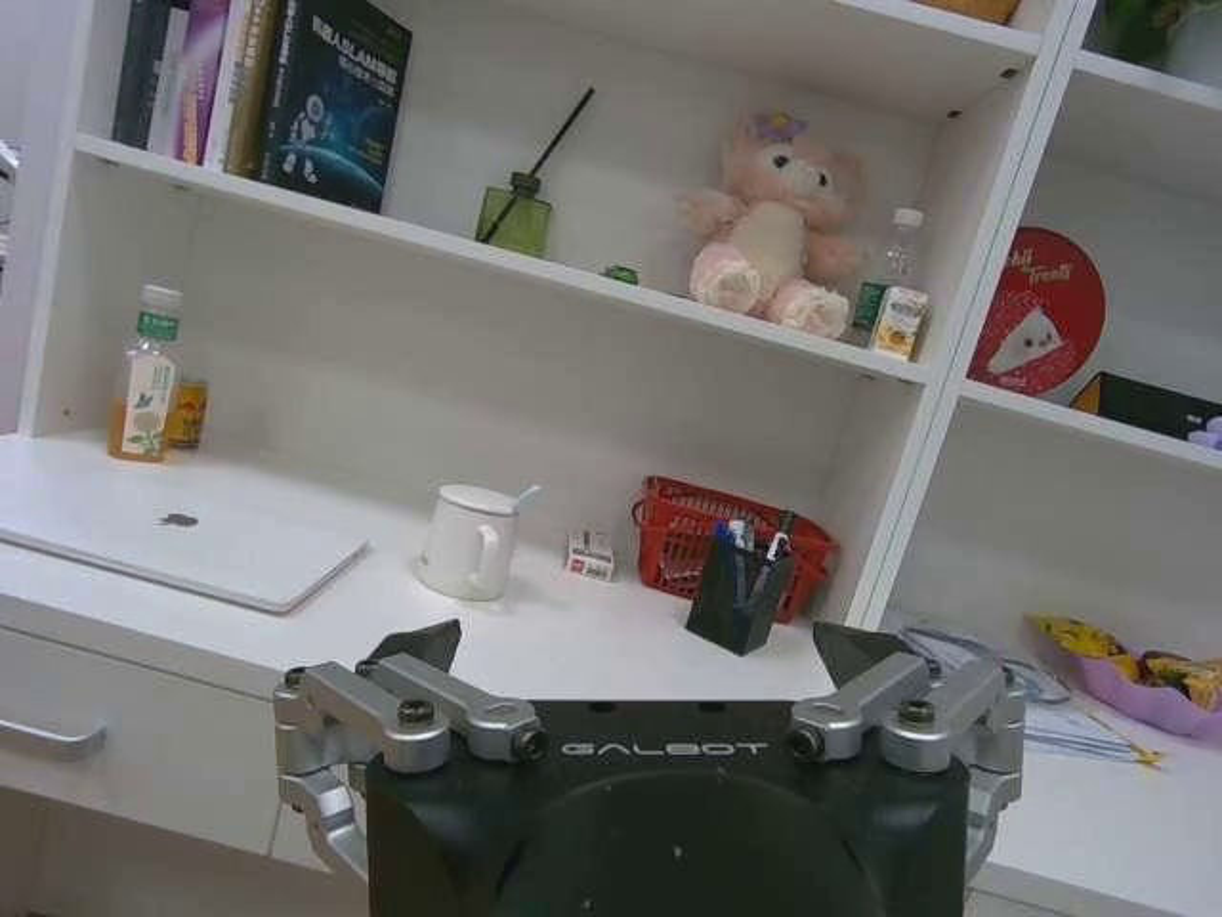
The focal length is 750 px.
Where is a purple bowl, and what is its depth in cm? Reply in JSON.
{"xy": [1165, 707], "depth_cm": 90.4}
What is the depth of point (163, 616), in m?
0.546
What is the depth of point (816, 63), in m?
0.894
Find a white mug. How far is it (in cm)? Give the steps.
Location: (468, 545)
Edge pixels: (428, 536), (513, 550)
Size in the image = √((513 − 428)² + (550 − 536)²) = 86 px
True size ≈ 8.4 cm
Distance from the camera = focal length × true size / size in the image = 750 × 8.4 / 86 = 73.3 cm
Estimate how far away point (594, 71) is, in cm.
98.4
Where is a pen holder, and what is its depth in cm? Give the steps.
Location: (745, 583)
Edge pixels: (722, 647), (753, 552)
Size in the image = √((753 − 722)² + (647 − 552)²) = 100 px
True size ≈ 10.9 cm
Distance from the camera = focal length × true size / size in the image = 750 × 10.9 / 100 = 81.8 cm
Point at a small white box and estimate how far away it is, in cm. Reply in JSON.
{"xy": [592, 558], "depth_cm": 91.0}
